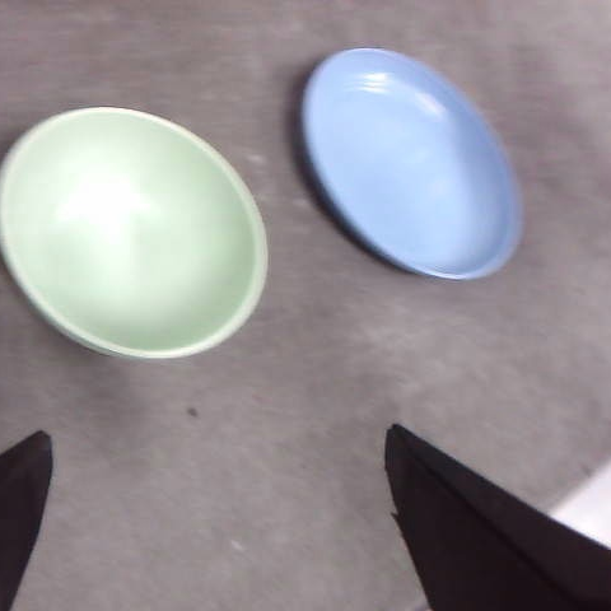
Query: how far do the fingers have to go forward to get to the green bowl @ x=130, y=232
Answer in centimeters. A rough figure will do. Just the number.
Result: 23
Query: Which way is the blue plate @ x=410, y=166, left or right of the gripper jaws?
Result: right
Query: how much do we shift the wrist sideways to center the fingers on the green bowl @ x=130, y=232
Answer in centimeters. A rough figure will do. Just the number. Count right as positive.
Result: -5
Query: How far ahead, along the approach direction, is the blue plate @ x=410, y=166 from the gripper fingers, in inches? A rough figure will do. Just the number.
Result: 15
